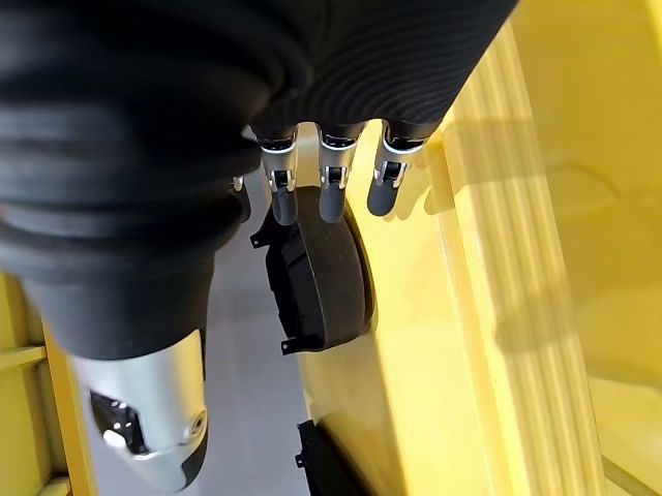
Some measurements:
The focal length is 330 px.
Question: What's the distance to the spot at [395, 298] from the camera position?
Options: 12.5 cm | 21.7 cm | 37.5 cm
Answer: 21.7 cm

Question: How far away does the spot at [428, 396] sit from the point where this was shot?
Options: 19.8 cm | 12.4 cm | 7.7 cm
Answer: 19.8 cm

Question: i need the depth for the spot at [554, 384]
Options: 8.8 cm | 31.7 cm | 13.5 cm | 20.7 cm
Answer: 13.5 cm

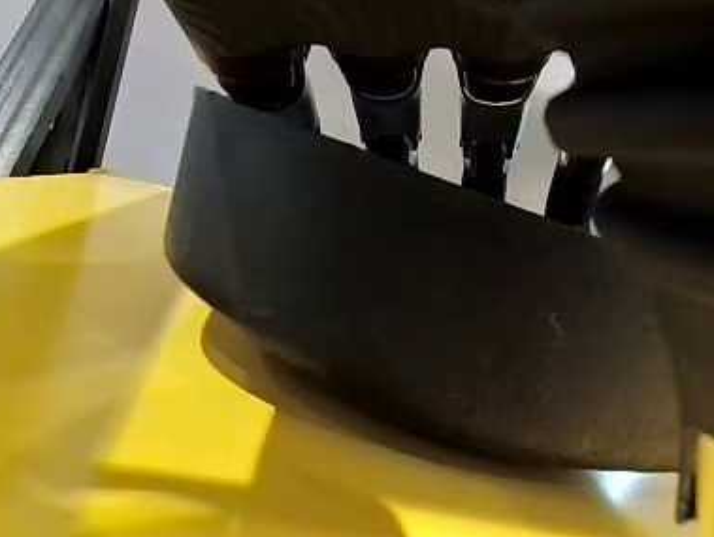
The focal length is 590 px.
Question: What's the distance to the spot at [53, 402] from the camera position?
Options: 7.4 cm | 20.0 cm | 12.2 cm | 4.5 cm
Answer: 12.2 cm

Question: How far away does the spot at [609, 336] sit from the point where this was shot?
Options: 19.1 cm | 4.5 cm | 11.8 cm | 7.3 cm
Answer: 11.8 cm

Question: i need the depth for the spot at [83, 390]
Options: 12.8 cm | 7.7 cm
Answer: 12.8 cm

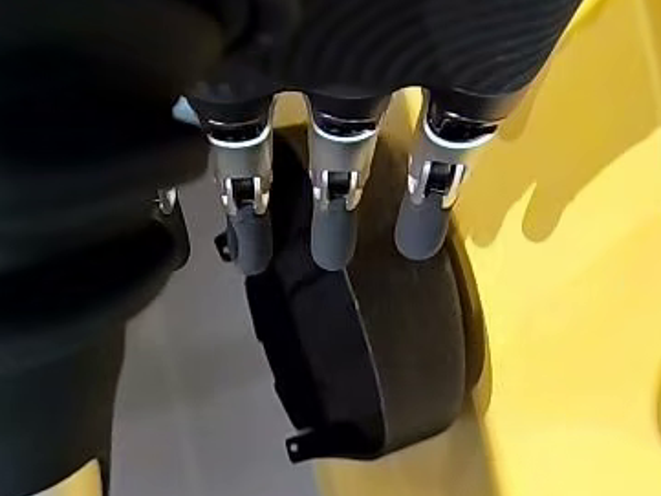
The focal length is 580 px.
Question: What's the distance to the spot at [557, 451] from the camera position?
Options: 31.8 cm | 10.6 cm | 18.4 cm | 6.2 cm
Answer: 18.4 cm

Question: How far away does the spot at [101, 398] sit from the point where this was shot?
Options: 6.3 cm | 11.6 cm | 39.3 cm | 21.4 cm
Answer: 6.3 cm

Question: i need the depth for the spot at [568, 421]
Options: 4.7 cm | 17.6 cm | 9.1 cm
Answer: 17.6 cm

